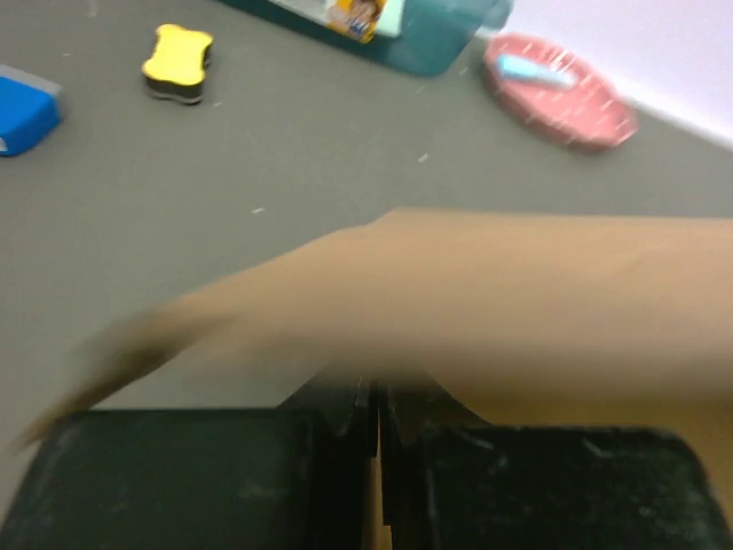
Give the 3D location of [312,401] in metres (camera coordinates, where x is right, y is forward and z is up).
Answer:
(-0.011, 0.083, -0.023)

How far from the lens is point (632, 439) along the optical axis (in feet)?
0.107

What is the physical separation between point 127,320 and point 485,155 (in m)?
0.327

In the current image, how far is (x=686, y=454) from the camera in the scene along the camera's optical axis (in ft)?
0.106

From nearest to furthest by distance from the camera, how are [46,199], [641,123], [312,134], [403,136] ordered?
[46,199]
[312,134]
[403,136]
[641,123]

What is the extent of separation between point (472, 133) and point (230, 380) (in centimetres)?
32.9

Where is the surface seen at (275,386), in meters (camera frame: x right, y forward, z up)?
(-0.046, 0.213, -0.053)

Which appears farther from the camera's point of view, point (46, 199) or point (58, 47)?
point (58, 47)

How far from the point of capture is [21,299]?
8.24 inches

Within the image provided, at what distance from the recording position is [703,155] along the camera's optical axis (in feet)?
1.962

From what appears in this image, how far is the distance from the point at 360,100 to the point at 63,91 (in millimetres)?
223

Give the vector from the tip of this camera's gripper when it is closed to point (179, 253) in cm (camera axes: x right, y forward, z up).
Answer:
(-11.0, 10.2, 3.2)

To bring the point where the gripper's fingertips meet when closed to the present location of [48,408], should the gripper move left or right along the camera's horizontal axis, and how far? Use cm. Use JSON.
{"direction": "left", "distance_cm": 13.9}

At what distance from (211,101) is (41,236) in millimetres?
159

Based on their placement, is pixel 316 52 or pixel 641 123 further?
pixel 641 123

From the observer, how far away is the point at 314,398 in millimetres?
85

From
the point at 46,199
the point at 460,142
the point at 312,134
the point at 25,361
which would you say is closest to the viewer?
the point at 25,361

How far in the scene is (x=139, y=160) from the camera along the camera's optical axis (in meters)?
0.279

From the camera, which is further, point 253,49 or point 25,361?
point 253,49

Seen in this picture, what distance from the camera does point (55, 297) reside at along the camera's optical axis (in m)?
0.215

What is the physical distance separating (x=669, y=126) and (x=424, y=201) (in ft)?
1.591

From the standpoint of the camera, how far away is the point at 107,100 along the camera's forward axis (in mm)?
299

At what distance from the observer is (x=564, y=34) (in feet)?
1.962

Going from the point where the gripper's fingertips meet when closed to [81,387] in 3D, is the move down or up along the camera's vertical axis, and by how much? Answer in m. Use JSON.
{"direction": "down", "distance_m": 0.031}

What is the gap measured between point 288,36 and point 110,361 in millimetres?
343

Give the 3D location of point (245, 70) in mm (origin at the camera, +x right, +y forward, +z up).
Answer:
(-105, 368, 170)

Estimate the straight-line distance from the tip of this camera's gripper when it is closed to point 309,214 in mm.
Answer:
169
